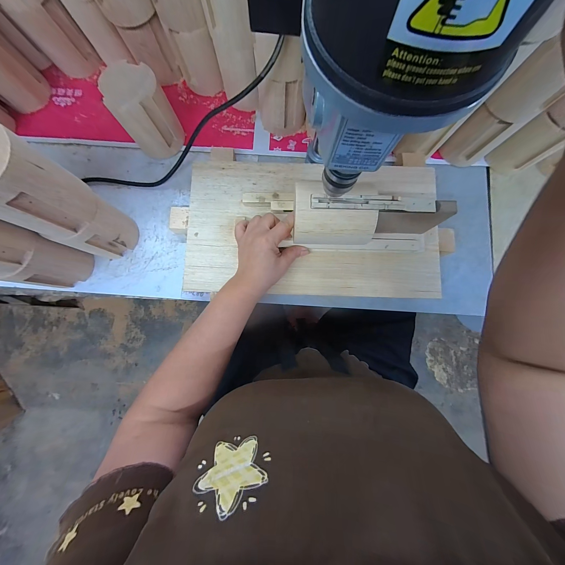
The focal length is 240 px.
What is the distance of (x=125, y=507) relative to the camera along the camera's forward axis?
170 millimetres

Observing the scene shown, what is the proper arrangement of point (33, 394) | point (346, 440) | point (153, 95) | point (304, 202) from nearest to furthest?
point (346, 440) < point (304, 202) < point (153, 95) < point (33, 394)

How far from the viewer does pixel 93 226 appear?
0.302 m

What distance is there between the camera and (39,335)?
1031 mm

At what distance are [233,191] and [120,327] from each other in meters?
0.978

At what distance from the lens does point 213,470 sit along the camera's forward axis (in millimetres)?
166

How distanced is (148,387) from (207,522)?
0.158 meters

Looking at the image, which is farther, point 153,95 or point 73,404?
point 73,404

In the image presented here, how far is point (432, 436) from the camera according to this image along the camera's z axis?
0.628 feet

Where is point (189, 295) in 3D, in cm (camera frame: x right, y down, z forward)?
(-15.0, 2.1, 38.3)

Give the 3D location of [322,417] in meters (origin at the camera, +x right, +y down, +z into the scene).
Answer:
(0.034, 0.113, 0.199)

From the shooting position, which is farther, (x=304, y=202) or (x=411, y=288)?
(x=411, y=288)

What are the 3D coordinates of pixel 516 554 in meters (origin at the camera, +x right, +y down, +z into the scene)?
(0.125, 0.145, 0.127)

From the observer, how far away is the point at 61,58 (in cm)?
40.6

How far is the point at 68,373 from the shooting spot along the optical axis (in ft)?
3.366

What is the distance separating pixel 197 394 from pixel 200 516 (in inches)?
5.13

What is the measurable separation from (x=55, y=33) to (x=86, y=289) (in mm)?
405

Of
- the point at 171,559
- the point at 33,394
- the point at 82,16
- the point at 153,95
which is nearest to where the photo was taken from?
the point at 171,559

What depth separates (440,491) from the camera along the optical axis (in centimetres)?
15.5

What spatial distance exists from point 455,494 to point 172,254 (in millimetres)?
421

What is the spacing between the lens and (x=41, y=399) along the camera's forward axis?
0.993m

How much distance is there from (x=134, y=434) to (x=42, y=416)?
1203 millimetres

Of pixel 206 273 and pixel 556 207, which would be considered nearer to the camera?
pixel 556 207
